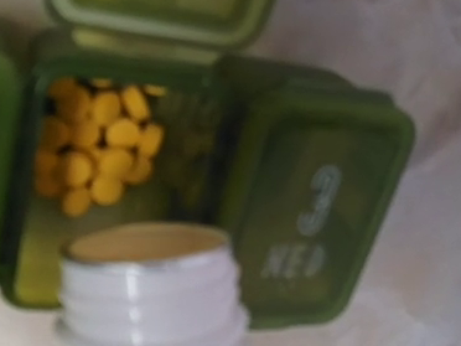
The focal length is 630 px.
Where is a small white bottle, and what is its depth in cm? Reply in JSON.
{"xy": [153, 321], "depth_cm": 7.0}
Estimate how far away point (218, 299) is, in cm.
7.4
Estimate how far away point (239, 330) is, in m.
0.08
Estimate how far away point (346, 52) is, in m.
0.11
